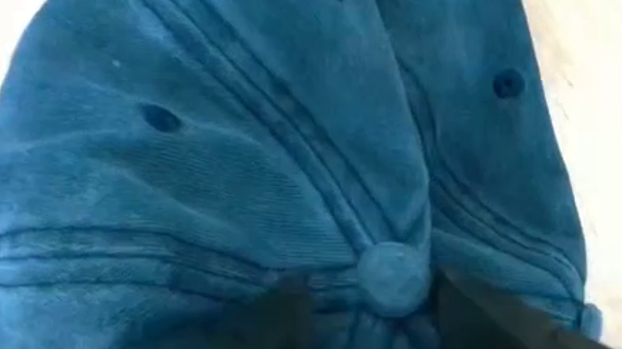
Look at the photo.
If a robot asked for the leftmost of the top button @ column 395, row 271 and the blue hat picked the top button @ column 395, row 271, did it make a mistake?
yes
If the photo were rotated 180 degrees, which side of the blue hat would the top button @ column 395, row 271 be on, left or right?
left
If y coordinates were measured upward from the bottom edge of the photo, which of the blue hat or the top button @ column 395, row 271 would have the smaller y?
the top button
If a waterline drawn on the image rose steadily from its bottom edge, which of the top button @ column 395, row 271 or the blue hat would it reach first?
the top button
